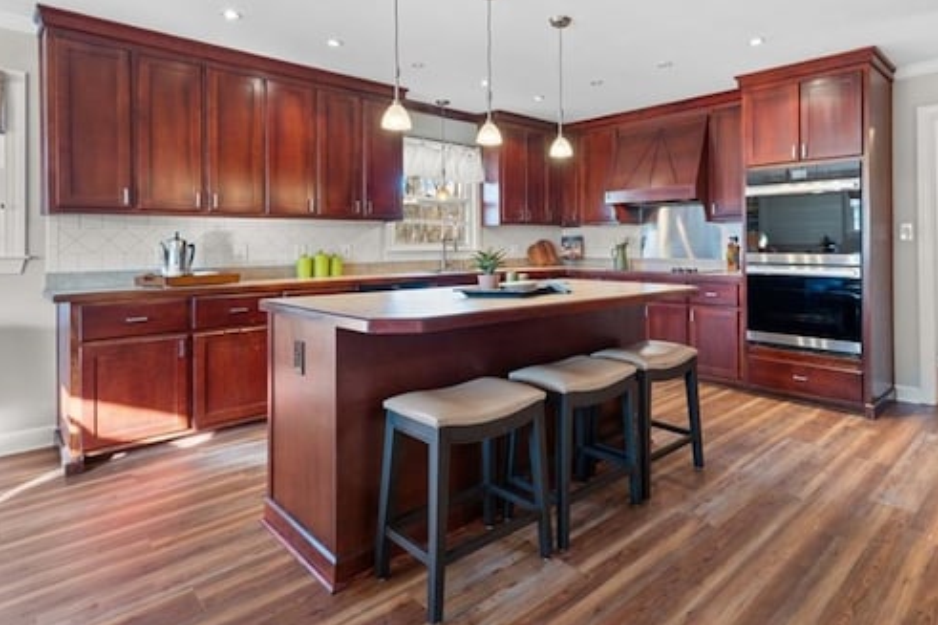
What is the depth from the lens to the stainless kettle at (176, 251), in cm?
358.4
